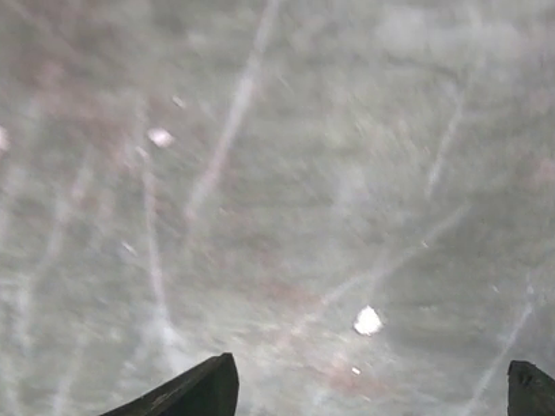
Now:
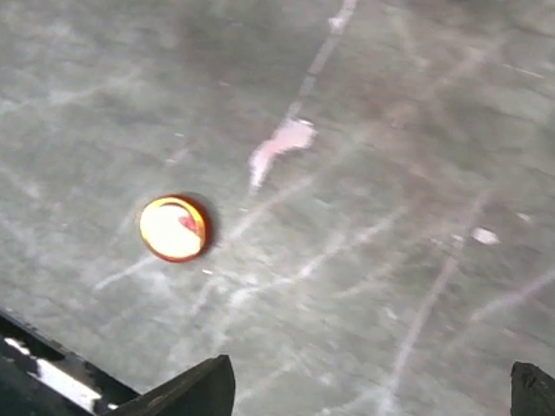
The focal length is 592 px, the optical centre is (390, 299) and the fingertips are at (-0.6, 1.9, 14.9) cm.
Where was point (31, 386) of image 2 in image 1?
out of view
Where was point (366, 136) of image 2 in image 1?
[38, 108]
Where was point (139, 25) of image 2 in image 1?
out of view
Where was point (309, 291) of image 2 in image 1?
[64, 263]
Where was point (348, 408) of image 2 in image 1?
[143, 353]
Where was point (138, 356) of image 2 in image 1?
out of view
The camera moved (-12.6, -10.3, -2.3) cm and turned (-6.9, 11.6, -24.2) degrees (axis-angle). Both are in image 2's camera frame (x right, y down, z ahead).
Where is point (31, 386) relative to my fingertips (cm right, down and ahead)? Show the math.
Match in image 1: out of view, so can't triangulate
Depth by eye ≈ 25.7 cm
Right of the camera = (x - centre x) * depth / focal length = (31 - 390) * 25.7 / 592 = -15.6 cm
Down from the camera = (y - centre y) * depth / focal length = (386 - 299) * 25.7 / 592 = 3.8 cm
From the fingertips = (right, down, depth) - fingertips = (-15.6, 3.8, 25.7) - (-0.6, 1.9, 14.9) = (-15.0, 1.9, 10.8) cm
Between the fingers? no
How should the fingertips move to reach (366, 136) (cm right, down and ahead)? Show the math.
Match in image 1: (38, 108)
Lens distortion: small
Corrected for the turn = (38, 108) rotated by (6.9, -11.6, 24.2) degrees = (-19, -196)
Disparity in x = -19 - 366 = -385 px
Pixels from centre = -19 - 390 = -409 px
Depth = (focal length * move right - pixels from centre * move ahead) / disparity = (592 * (-12.6) - (-409) * (-2.3)) / (-385) = (-7459.2 - 940.7) / (-385) = -8399.9 / (-385) = 21.8 cm
Right of the camera = (x - centre x) * depth / focal length = (366 - 390) * 21.8 / 592 = -0.9 cm
Down from the camera = (y - centre y) * depth / focal length = (136 - 299) * 21.8 / 592 = -6.0 cm
From the fingertips = (right, down, depth) - fingertips = (-0.9, -6.0, 21.8) - (-0.6, 1.9, 14.9) = (-0.3, -7.9, 6.9) cm
Between the fingers? no
